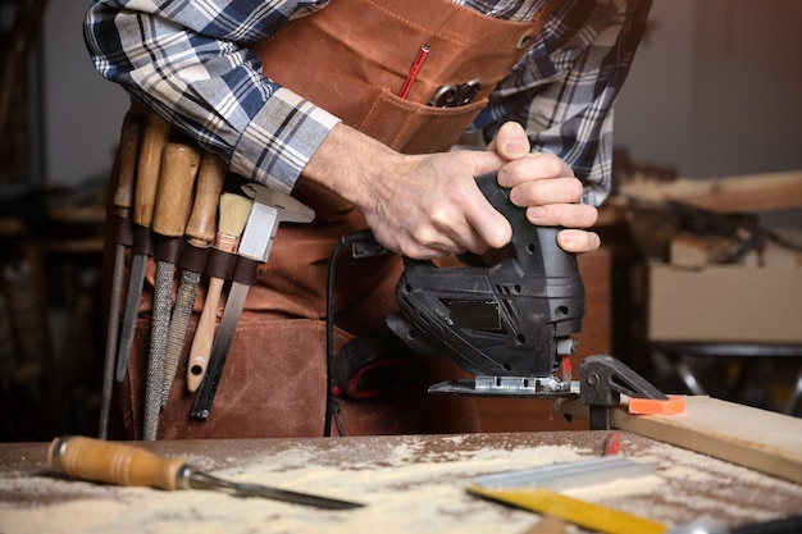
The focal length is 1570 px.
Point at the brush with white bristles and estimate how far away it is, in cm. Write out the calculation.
Location: (215, 286)
Opposite edges: (192, 391), (238, 196)
Size in pixels = sqrt((238 - 192)**2 + (391 - 196)**2) = 200 px
Actual size ~ 19.2 cm
Depth = focal length * actual size / size in pixels = 1570 * 19.2 / 200 = 150.7 cm
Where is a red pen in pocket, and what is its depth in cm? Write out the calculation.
Location: (414, 71)
Opposite edges: (400, 97), (427, 44)
Size in pixels = sqrt((427 - 400)**2 + (97 - 44)**2) = 59 px
Actual size ~ 5.6 cm
Depth = focal length * actual size / size in pixels = 1570 * 5.6 / 59 = 149.0 cm
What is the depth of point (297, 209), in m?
1.524
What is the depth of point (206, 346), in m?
1.516
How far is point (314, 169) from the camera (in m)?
1.425
